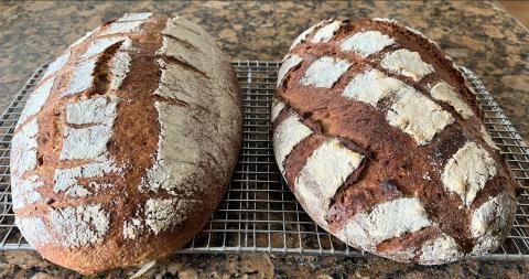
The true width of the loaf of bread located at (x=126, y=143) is 17.0 centimeters.
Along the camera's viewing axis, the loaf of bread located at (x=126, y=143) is 52.1 centimeters out.
